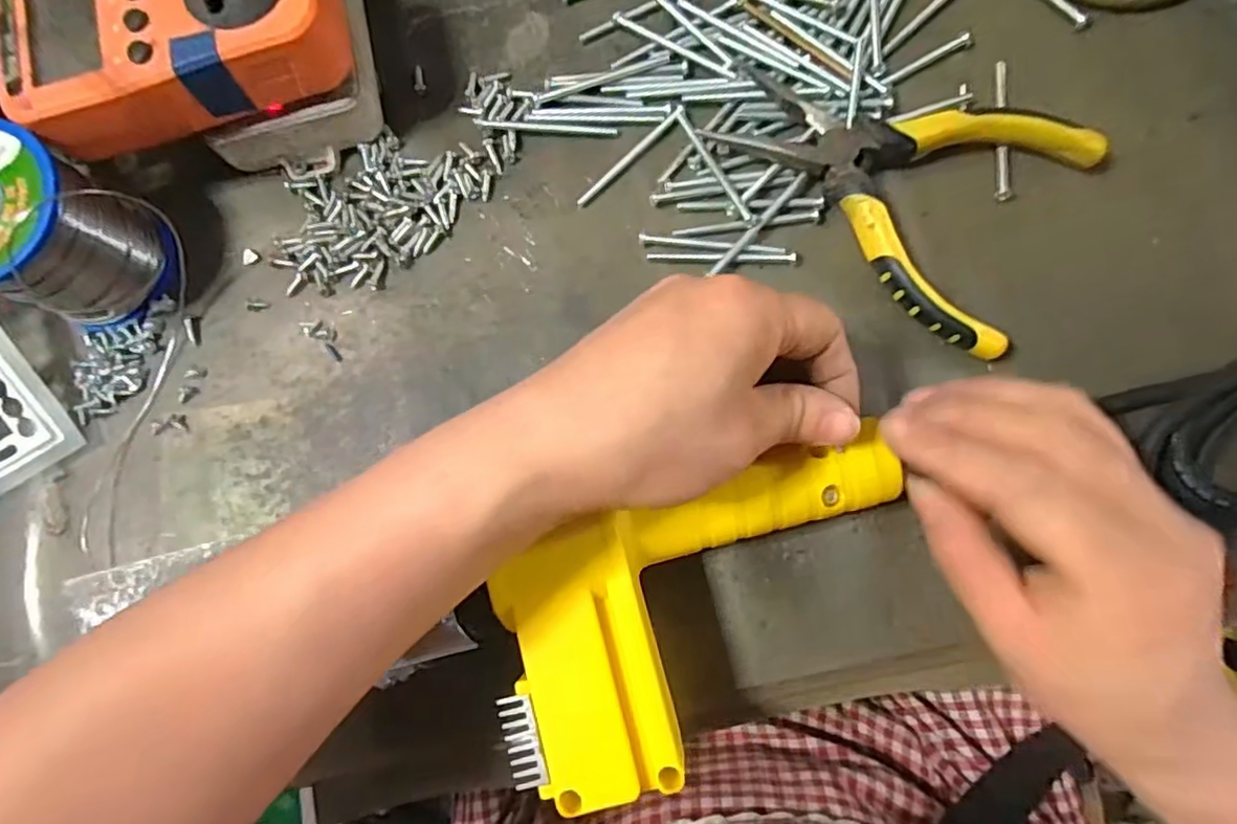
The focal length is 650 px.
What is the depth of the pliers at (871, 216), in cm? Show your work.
Opposite edges: (709, 137), (1107, 160)
Physical span parallel to the image plane ≈ 16.4 cm
Span in pixels = √((1107 − 709)² + (160 − 137)²) = 399 px
Distance = focal length × physical span / span in pixels = 650 × 16.4 / 399 = 26.7 cm
